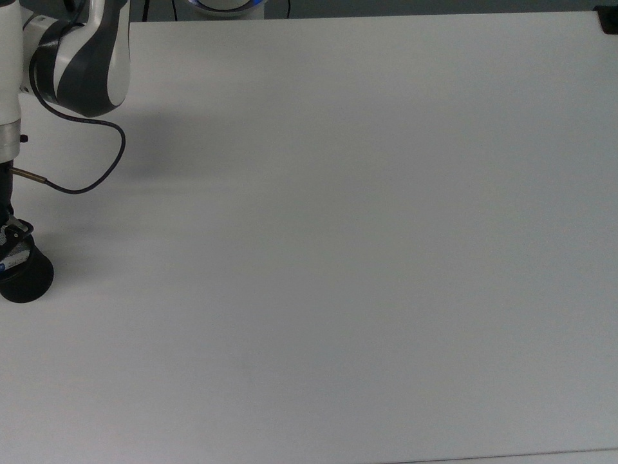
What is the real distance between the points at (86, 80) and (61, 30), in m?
0.067
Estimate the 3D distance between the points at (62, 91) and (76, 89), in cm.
2.0
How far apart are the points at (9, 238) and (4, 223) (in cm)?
1.8
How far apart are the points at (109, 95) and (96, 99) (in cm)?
1.5
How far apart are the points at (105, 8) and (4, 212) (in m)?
0.268
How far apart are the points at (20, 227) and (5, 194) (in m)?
0.046
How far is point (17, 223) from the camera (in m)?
0.703
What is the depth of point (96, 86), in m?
0.653
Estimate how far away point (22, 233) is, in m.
0.697
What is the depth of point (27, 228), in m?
0.710
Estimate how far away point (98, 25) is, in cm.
64.9
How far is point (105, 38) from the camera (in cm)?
64.8
